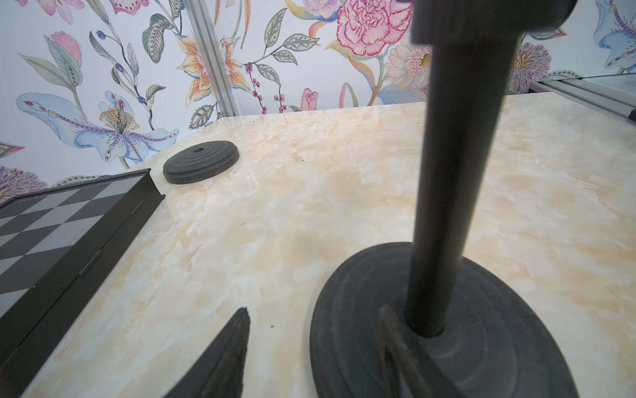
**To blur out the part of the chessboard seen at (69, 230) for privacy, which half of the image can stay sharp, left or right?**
right

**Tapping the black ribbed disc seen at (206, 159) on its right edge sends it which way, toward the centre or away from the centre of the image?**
away from the centre

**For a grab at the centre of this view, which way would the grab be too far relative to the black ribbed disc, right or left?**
right

